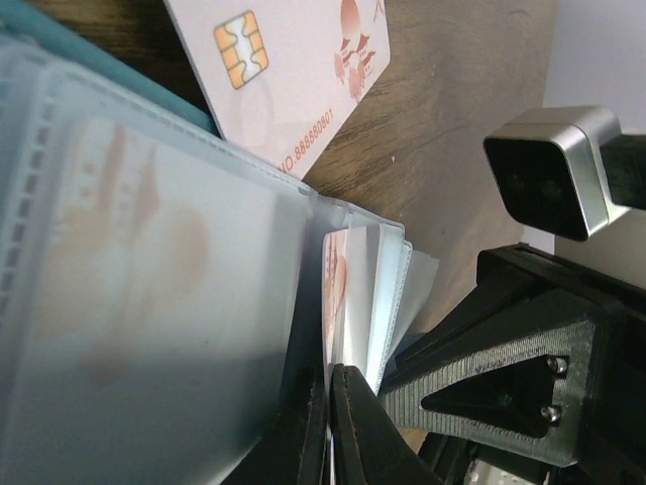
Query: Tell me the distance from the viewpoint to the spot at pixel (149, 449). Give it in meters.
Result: 0.066m
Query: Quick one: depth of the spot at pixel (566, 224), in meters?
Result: 0.144m
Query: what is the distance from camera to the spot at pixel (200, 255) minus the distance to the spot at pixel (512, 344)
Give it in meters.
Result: -0.062m
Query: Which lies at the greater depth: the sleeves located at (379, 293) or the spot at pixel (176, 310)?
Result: the sleeves located at (379, 293)
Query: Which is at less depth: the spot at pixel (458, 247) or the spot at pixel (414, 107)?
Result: the spot at pixel (414, 107)
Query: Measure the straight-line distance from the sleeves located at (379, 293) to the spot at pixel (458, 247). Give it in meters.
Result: 0.131m
